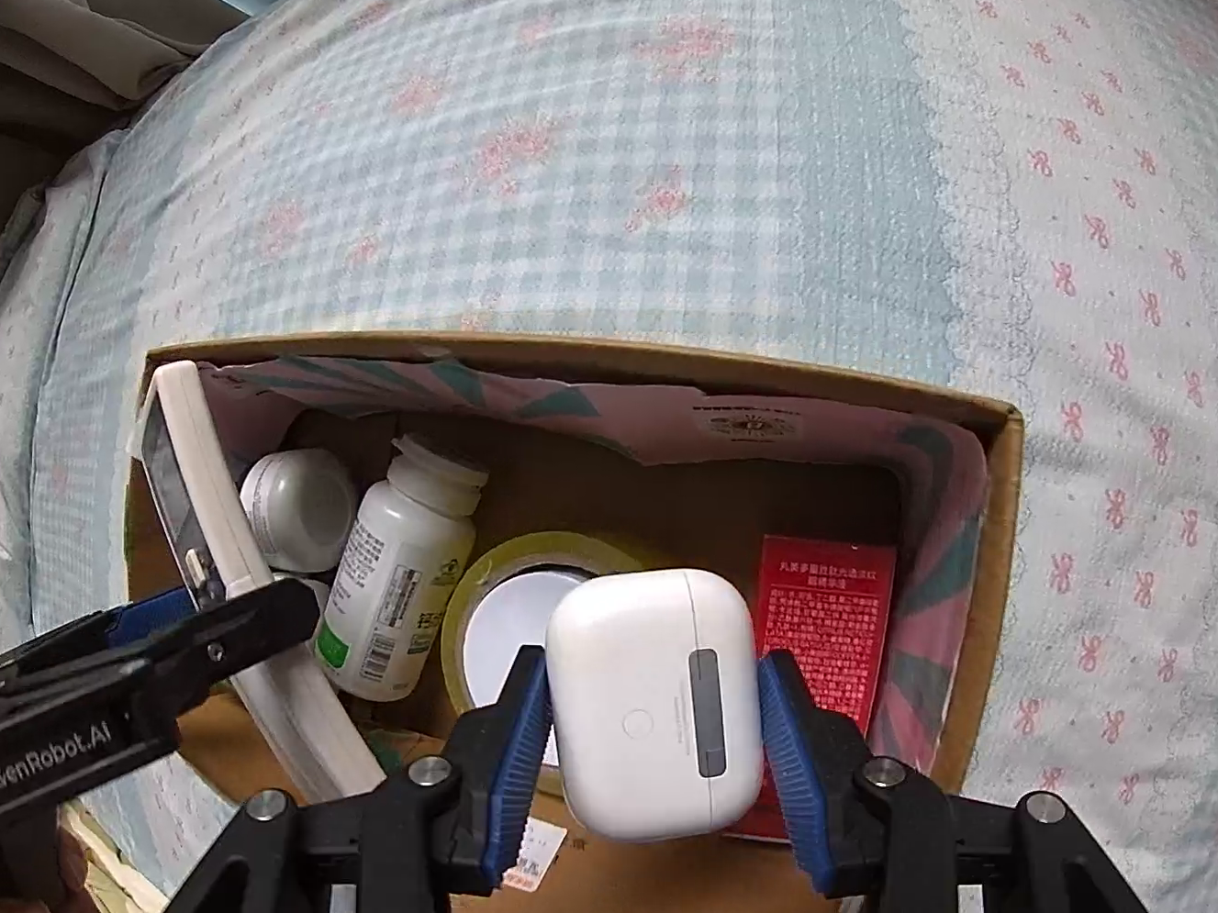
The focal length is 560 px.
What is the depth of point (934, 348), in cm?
18.7
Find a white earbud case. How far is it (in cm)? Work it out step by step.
Location: (653, 662)
Endpoints: (554, 716), (757, 694)
Size in the image = sqrt((757 - 554)^2 + (716 - 694)^2) = 204 px
Actual size ≈ 4.1 cm
Depth = focal length * actual size / size in the image = 560 * 4.1 / 204 = 11.3 cm
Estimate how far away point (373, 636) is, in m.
0.196
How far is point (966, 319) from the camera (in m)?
0.183
